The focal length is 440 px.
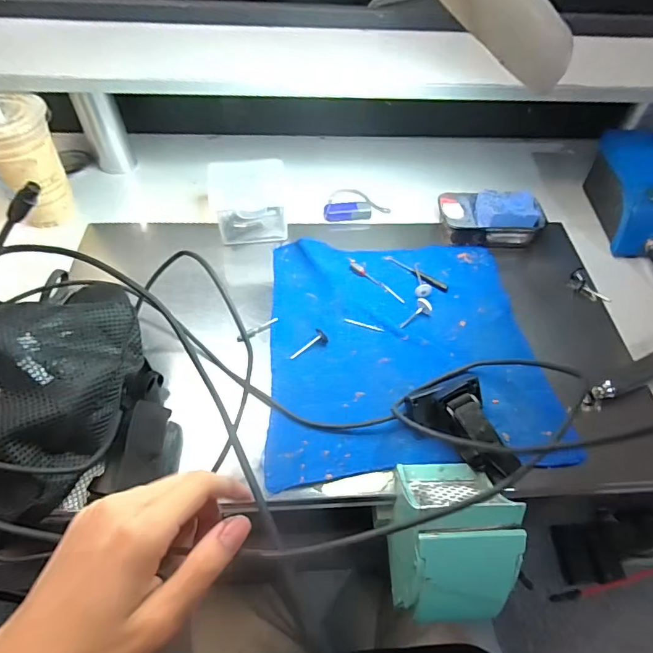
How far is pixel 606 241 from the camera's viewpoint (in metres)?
0.581

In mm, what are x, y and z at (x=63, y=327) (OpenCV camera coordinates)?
(-211, 5, 371)

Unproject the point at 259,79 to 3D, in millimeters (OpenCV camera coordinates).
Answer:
(-92, -337, 683)

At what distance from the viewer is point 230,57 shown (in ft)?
2.208

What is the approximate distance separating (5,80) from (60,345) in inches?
12.77

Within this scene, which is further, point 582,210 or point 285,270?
point 582,210

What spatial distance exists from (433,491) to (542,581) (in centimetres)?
95.8

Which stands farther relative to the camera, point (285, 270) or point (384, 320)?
point (285, 270)

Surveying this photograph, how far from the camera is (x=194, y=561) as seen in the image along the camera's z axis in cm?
22.8

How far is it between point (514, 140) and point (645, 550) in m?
1.031

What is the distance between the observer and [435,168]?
725mm

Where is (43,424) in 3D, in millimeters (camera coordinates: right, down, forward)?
(-205, 74, 326)

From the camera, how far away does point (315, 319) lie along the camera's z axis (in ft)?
1.564

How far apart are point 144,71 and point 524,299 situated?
1.796ft

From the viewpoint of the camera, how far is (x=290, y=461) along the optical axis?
0.375 meters

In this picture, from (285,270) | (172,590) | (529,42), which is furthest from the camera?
(285,270)

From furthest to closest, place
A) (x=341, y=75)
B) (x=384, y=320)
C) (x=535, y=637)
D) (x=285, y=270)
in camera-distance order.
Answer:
(x=535, y=637), (x=341, y=75), (x=285, y=270), (x=384, y=320)

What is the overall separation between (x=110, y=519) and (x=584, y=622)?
47.62 inches

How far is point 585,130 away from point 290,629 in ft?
2.712

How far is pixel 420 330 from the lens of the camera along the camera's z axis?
47.2 cm

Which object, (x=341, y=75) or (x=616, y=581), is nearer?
(x=341, y=75)

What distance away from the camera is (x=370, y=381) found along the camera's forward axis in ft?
1.414

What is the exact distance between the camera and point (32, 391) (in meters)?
0.345
